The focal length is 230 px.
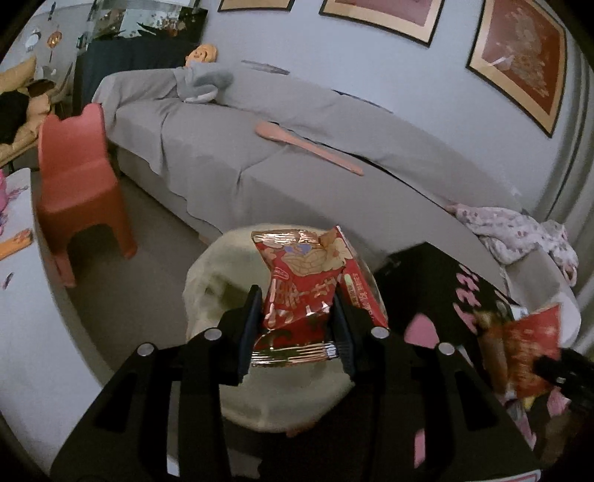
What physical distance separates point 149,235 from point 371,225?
0.870 m

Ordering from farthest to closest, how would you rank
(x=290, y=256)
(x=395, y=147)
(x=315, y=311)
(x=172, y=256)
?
(x=395, y=147) → (x=172, y=256) → (x=290, y=256) → (x=315, y=311)

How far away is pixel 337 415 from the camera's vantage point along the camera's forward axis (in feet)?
0.608

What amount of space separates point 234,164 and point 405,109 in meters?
0.993

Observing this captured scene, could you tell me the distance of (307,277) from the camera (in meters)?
0.117

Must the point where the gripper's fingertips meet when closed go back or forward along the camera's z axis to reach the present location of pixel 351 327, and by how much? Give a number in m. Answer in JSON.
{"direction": "back", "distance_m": 0.050}

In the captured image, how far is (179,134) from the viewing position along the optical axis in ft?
2.302

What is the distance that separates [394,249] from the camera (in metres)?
0.523

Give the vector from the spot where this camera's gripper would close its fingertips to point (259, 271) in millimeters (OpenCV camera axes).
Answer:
(-43, 7, 141)

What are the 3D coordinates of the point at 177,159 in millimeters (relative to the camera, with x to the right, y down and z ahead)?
(-424, -279, 711)

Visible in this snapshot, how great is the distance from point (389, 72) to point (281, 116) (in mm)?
672

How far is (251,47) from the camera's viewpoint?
3.860ft

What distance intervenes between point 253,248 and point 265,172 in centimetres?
42.5

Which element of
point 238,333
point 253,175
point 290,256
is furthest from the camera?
point 253,175

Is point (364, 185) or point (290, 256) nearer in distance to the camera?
point (290, 256)

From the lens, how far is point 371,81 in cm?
101.3

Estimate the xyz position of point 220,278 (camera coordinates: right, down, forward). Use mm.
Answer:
(-78, 44, 228)

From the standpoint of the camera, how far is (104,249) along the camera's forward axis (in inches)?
27.59

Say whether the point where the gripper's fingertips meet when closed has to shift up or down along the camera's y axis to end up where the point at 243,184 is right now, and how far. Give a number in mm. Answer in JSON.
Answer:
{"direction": "up", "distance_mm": 183}

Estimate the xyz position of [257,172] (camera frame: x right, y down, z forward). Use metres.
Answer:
(-0.108, -0.182, 0.630)

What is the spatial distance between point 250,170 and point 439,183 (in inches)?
33.38

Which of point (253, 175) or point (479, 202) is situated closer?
point (253, 175)

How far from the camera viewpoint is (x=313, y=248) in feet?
0.443

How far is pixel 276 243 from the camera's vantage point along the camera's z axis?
0.454 ft

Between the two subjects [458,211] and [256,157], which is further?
[458,211]

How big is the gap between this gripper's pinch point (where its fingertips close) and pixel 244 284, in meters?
0.137

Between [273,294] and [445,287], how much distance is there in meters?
0.395
